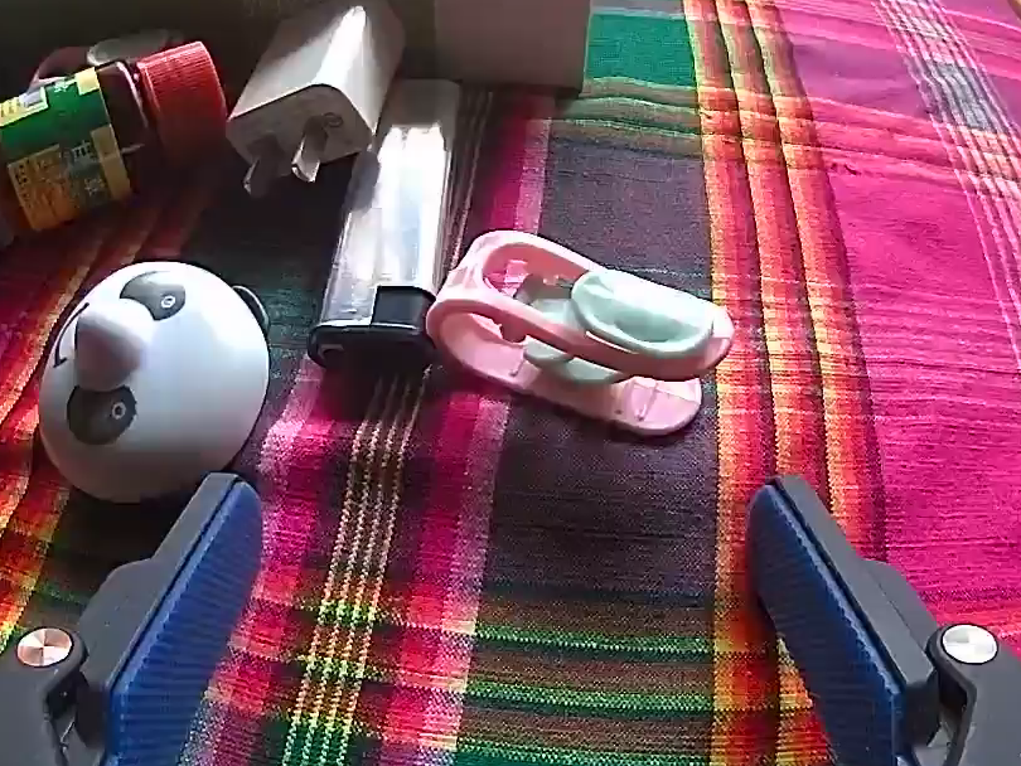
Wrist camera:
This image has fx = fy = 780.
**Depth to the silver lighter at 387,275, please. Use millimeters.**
141 millimeters

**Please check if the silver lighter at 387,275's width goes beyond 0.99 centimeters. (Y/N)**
Y

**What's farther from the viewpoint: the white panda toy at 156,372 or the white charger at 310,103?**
the white charger

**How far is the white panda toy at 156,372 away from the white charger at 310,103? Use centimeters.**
6.7 centimeters

